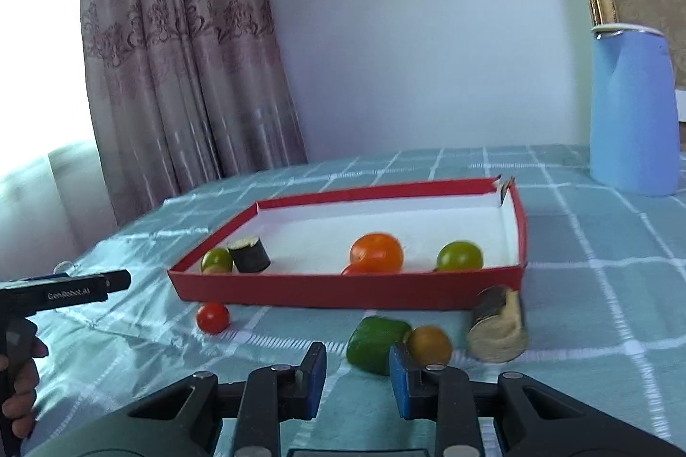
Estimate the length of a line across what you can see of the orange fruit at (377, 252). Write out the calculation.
True span ≈ 4.3 cm
Opposite edges: (349, 252), (403, 252)
Apparent span = 403 - 349 = 54 px
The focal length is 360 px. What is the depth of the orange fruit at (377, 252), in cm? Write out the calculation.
Depth = focal length · true span / apparent span = 360 · 4.3 / 54 = 28.7 cm
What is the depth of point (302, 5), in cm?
115.2
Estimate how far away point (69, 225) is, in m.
0.849
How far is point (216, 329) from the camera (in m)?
0.262
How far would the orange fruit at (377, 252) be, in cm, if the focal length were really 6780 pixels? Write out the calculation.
Depth = focal length · true span / apparent span = 6780 · 4.3 / 54 = 539.9 cm
